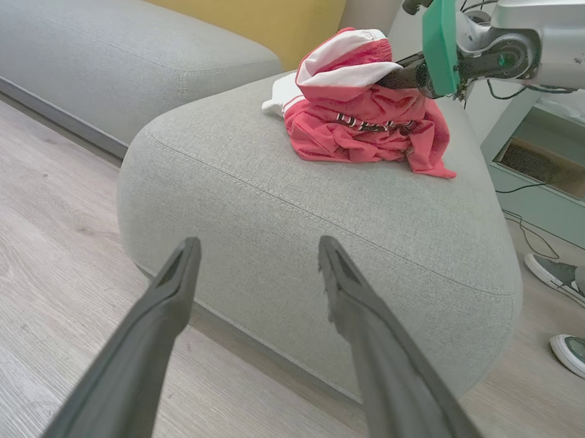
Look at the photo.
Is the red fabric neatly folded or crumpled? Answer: The red fabric is crumpled.
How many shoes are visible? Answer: Two shoes
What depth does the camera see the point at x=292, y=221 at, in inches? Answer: About 13.5 in.
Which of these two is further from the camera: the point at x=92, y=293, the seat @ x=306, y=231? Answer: The point at x=92, y=293 is further away.
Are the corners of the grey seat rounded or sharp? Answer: Rounded
